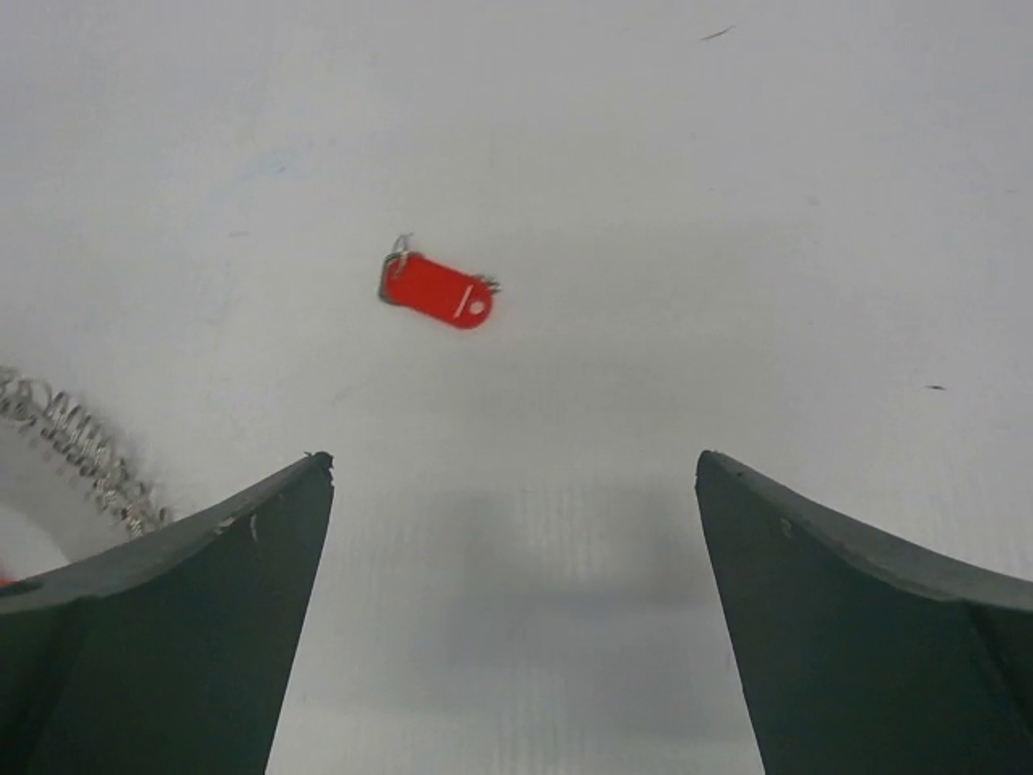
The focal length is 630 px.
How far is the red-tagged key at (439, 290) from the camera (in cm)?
27.9
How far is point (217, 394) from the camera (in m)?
0.271
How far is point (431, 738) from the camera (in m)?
0.218
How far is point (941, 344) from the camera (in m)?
0.222
